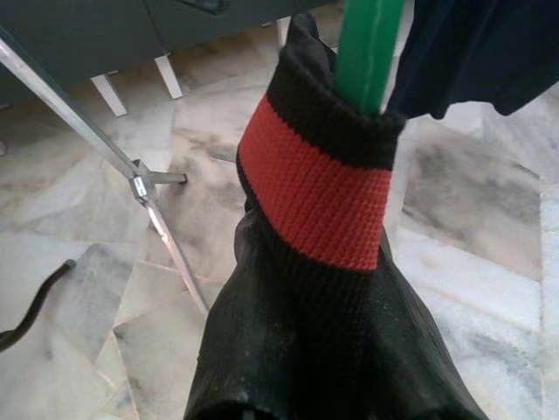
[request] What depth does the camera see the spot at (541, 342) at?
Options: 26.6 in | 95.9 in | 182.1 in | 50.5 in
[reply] 26.6 in
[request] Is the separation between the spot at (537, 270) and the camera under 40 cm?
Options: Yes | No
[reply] No
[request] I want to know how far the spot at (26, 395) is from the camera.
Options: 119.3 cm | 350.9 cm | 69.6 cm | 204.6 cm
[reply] 69.6 cm
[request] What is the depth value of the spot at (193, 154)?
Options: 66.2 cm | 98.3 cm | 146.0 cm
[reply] 98.3 cm
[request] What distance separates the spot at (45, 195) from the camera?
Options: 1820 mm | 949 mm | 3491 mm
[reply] 949 mm
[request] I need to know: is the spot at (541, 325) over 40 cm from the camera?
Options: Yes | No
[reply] Yes
